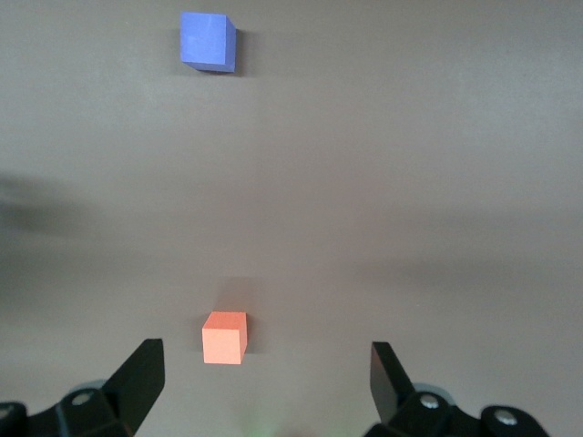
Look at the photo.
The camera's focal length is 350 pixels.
Query: Which side would I find the orange block seen at [225, 328] on relative to my fingers, left or right?
Result: left
Query: What planar nudge makes the fingers point straight at the blue block seen at [207, 34]? I need it in m.
Result: left: 0.097 m, up: 0.263 m
Query: Tell me the along-axis distance from the gripper's tips to the orange block seen at [225, 328]. I need it in m.
Result: 0.385 m
